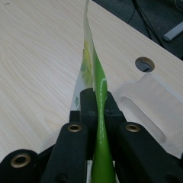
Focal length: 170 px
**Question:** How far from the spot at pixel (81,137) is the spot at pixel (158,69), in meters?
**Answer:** ~0.40 m

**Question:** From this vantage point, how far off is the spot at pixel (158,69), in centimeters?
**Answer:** ~42 cm

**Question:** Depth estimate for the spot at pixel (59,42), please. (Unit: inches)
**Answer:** ~17 in

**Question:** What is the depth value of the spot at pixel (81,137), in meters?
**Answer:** ~0.07 m

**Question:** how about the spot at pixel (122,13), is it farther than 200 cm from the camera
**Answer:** no

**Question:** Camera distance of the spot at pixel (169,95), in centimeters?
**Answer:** ~29 cm

